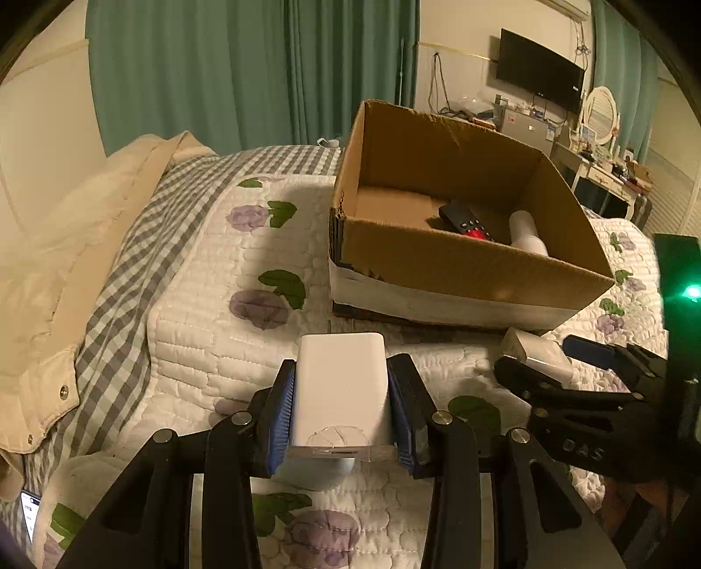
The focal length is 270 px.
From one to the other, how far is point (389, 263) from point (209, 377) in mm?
140

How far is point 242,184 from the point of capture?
294 millimetres

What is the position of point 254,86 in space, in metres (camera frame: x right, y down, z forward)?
(-0.483, -1.207, 1.111)

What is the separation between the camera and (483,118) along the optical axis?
116.5cm

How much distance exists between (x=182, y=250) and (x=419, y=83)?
1.987 metres

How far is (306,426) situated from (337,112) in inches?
85.00

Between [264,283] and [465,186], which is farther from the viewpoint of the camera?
[465,186]

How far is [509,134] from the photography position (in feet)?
3.775

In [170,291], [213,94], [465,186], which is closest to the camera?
[170,291]

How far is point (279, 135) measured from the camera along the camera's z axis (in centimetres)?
161.9

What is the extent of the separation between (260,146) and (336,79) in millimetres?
827

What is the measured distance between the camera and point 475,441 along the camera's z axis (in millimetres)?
63

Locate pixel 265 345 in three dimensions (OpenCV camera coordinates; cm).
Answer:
(-5.4, 3.4, 19.0)

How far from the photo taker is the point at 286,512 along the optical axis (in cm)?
11.5

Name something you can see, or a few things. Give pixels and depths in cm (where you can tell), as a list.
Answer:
- television (541,70)
- small white charger (341,394): 10.0 cm
- cream jacket (66,245)

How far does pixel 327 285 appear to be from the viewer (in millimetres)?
234

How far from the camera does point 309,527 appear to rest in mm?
109

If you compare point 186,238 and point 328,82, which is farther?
point 328,82
